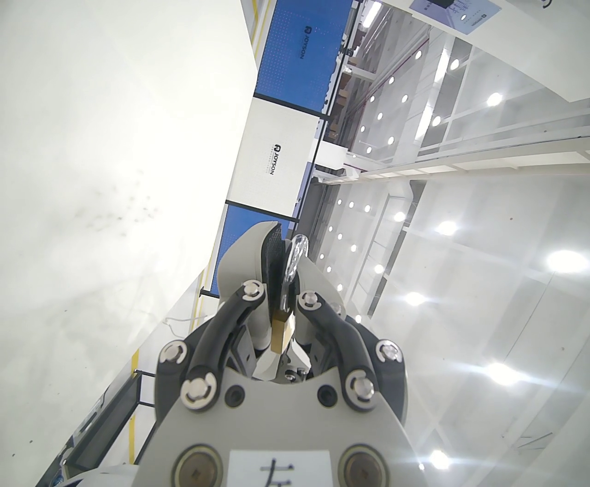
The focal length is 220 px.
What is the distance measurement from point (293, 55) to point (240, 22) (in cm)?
263.1

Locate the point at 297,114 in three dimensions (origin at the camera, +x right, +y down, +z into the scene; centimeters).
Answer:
(11.8, -150.8, 255.2)

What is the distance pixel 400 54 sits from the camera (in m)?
5.79

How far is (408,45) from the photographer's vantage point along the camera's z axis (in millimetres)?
5477

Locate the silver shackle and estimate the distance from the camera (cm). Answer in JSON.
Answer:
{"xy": [295, 252], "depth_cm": 11.8}

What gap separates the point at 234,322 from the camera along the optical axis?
83 millimetres

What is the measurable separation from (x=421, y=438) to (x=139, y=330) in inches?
236.91

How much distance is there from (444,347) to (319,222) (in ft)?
19.42

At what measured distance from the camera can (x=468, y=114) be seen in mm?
4124

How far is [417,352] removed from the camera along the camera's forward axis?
4620 mm

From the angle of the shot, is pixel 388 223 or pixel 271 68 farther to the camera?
pixel 388 223

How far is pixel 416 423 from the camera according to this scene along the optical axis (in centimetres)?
424.3

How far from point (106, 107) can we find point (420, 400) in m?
6.04

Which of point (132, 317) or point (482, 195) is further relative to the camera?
point (482, 195)

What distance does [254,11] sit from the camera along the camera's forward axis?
2.00m

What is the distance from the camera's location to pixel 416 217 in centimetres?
550.6

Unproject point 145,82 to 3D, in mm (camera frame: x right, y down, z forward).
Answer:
(-127, -145, 188)
